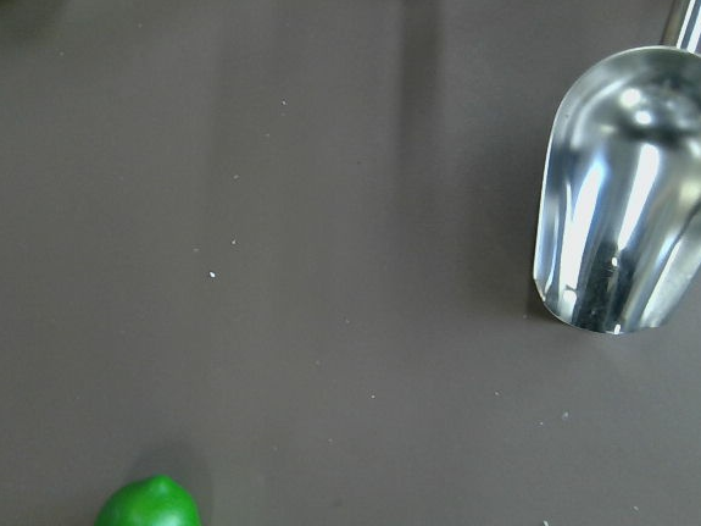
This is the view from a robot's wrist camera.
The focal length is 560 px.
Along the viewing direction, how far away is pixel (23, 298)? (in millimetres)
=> Roughly 354 mm
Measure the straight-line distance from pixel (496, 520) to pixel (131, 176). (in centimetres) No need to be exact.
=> Roughly 30 cm
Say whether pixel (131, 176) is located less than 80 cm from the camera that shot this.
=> Yep
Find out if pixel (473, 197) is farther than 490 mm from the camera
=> Nope
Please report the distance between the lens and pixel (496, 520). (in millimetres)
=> Roughly 293 mm
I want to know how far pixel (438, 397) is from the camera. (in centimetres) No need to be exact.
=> Roughly 31 cm
